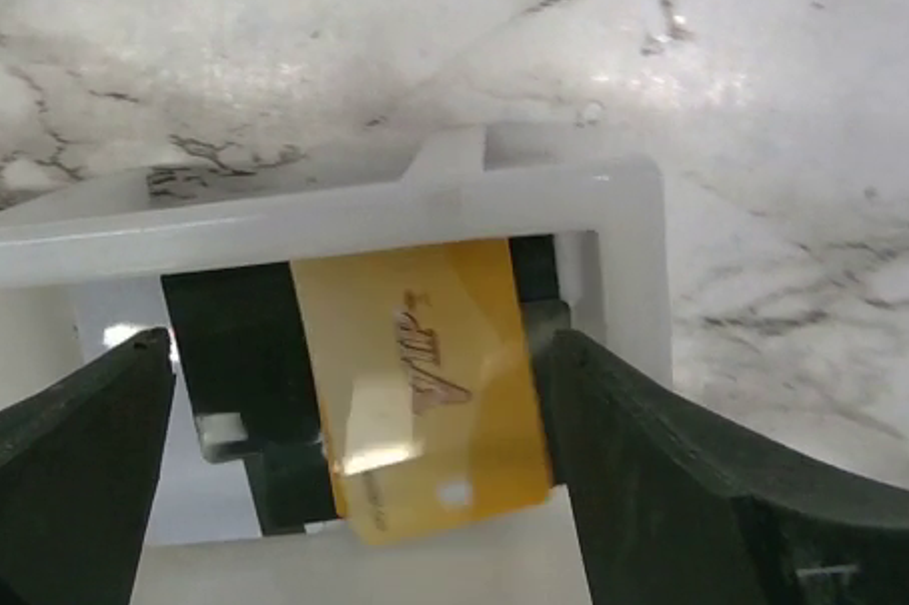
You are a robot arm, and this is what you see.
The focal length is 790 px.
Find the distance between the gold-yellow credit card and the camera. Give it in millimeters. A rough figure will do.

approx. 169 millimetres

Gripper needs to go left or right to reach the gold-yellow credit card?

right

